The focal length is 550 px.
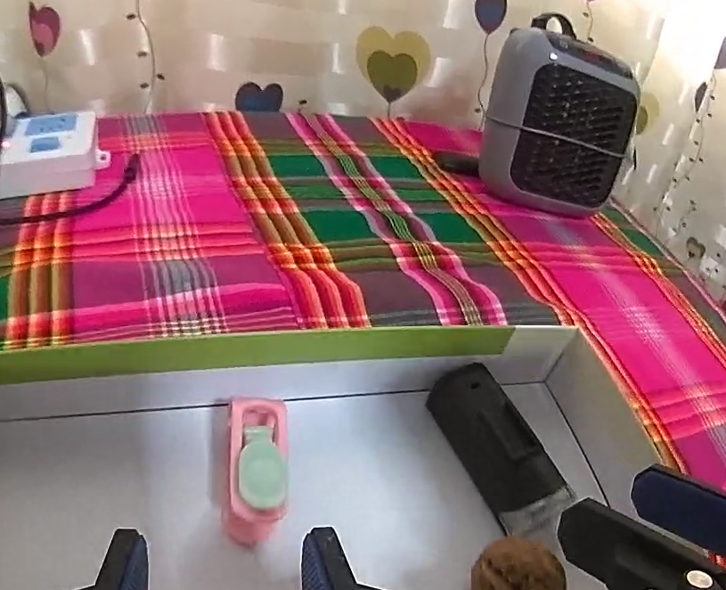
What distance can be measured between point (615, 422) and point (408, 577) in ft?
0.351

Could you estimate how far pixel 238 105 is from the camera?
1.424ft

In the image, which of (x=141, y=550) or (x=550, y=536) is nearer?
(x=141, y=550)

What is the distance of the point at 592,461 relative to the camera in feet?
0.697

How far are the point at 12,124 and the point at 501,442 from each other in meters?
0.342

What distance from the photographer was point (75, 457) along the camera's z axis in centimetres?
15.7

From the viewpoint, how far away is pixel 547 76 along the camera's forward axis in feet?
1.104

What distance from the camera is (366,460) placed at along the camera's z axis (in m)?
0.188

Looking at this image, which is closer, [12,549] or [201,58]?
[12,549]

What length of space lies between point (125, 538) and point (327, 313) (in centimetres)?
15.8

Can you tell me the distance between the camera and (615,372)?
0.890 ft

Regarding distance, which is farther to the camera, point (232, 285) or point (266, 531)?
point (232, 285)

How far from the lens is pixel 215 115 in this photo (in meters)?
0.415

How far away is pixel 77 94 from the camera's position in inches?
15.22

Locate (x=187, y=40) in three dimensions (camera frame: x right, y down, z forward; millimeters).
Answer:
(-128, -214, 402)

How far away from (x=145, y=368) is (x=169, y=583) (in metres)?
0.070

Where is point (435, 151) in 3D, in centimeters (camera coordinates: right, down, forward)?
(6.3, -11.9, 44.3)
